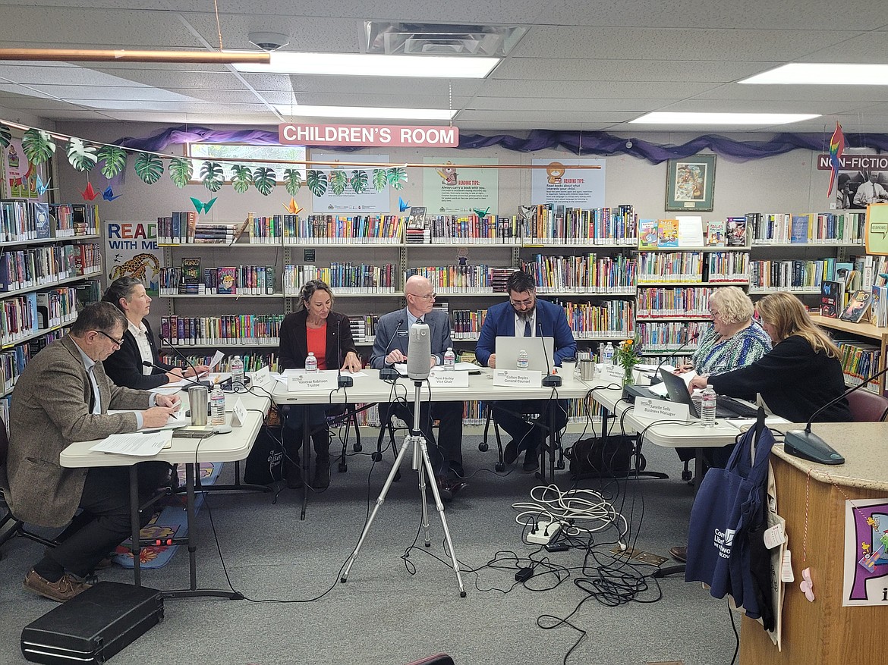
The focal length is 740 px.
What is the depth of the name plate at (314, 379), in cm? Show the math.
Opposite edges: (287, 380), (337, 380)
Actual size ≈ 29.7 cm
Size in pixels = 337 - 287 = 50 px
Distance = focal length * actual size / size in pixels = 740 * 29.7 / 50 = 439.6 cm
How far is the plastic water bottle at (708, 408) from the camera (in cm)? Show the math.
Opposite edges: (709, 385), (707, 426)
Actual size ≈ 20.1 cm
Size in pixels = sqrt((709 - 707)^2 + (426 - 385)^2) = 41 px
Distance = focal length * actual size / size in pixels = 740 * 20.1 / 41 = 362.8 cm
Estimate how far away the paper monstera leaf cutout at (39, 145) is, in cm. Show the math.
Opposite edges: (36, 129), (36, 165)
Actual size ≈ 18.6 cm
Size in pixels = 165 - 129 = 36 px
Distance = focal length * actual size / size in pixels = 740 * 18.6 / 36 = 382.3 cm
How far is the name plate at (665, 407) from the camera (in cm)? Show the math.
Opposite edges: (633, 406), (690, 414)
Actual size ≈ 29.0 cm
Size in pixels = sqrt((690 - 633)^2 + (414 - 406)^2) = 58 px
Distance = focal length * actual size / size in pixels = 740 * 29.0 / 58 = 370.0 cm
